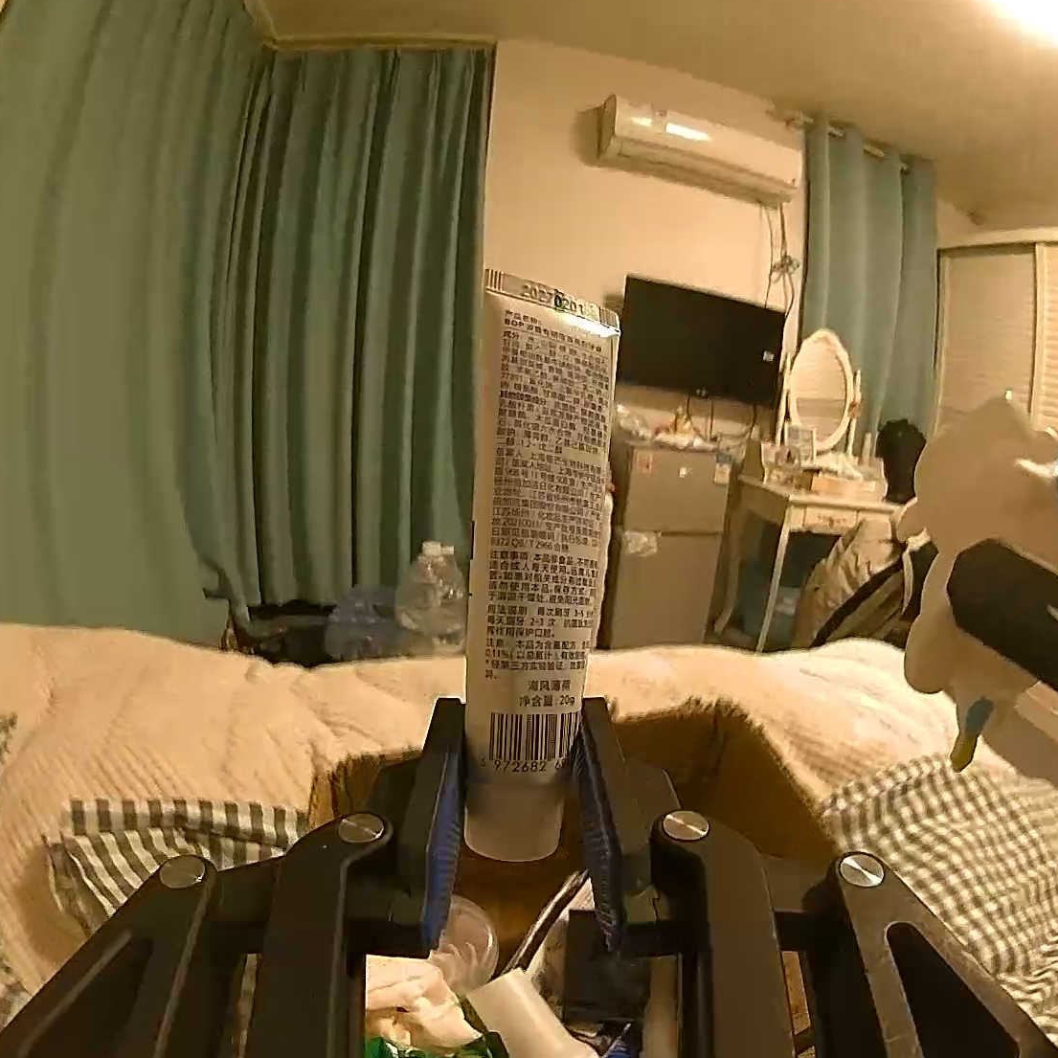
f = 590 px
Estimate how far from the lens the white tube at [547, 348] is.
About 0.102 m

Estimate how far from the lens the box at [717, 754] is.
About 0.358 m

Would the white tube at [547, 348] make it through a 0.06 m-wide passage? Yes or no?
Yes

